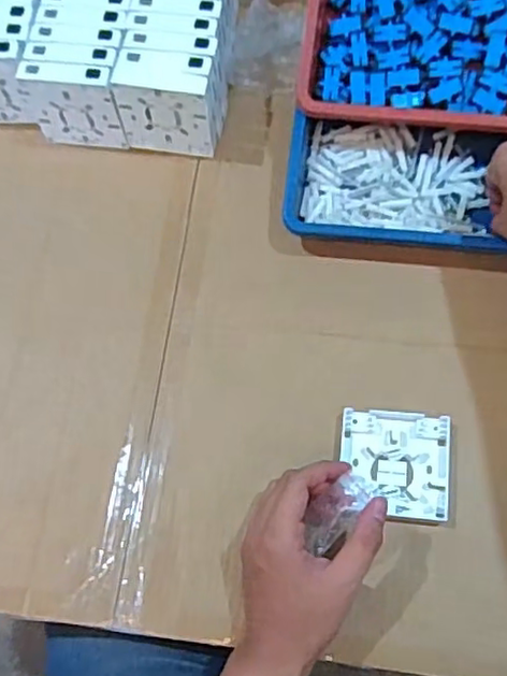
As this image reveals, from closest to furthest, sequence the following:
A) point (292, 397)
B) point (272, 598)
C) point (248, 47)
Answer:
1. point (272, 598)
2. point (292, 397)
3. point (248, 47)

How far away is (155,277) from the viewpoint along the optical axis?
2.086 ft

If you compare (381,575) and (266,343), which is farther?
(266,343)

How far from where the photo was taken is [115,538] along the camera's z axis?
0.54 meters

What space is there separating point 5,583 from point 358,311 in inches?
14.95

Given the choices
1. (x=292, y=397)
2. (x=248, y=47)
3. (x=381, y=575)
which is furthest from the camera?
(x=248, y=47)

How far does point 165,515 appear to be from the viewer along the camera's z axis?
21.19 inches

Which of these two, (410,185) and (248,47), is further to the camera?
(248,47)

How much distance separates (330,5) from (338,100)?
0.08 meters

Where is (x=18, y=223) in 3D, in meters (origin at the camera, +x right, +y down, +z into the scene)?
(-0.234, -0.111, 0.680)

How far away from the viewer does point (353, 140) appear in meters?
0.64

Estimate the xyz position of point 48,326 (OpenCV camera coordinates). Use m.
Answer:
(-0.192, -0.008, 0.627)

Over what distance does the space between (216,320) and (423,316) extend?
0.606 feet

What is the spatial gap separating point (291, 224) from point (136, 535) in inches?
11.88

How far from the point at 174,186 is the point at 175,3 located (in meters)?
0.16

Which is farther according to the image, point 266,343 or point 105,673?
point 266,343

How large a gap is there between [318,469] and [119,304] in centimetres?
26.0

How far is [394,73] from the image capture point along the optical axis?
2.022 feet

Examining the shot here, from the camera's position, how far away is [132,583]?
1.701 ft

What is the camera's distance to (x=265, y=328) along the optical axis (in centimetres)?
60.6

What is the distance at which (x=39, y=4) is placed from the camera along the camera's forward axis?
0.66 meters

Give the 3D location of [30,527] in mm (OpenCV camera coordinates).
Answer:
(-188, 161, 546)

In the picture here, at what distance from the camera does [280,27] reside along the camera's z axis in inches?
28.24
